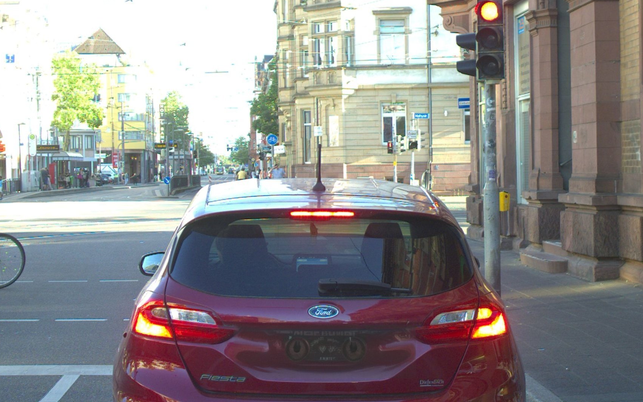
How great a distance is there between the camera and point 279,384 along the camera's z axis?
490 centimetres

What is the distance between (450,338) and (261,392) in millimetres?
764

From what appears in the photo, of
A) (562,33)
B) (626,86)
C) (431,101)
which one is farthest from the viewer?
(431,101)

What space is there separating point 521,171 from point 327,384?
15947 millimetres

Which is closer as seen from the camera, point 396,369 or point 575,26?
point 396,369

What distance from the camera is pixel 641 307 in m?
13.0

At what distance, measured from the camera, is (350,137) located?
2504 inches

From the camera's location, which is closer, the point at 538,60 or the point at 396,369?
the point at 396,369

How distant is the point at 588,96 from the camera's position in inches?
631

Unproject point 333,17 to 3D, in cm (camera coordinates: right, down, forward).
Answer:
(60, -896, 6355)

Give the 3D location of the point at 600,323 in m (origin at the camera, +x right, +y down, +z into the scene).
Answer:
(2.57, 1.12, 11.89)

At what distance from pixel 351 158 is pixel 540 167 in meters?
45.0

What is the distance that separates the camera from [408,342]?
4.85 m

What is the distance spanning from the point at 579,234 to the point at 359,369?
1185 cm

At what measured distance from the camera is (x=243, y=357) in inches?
193

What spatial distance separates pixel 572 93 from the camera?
17971mm

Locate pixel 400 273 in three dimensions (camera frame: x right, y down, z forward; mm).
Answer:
(307, 280, 4990)

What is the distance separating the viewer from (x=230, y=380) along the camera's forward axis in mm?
4892

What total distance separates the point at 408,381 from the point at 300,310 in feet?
1.58

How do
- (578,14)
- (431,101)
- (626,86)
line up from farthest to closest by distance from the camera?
(431,101) → (578,14) → (626,86)

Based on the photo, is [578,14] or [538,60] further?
[538,60]

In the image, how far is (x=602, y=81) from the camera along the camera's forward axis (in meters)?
15.3

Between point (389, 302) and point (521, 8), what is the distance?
53.2 feet
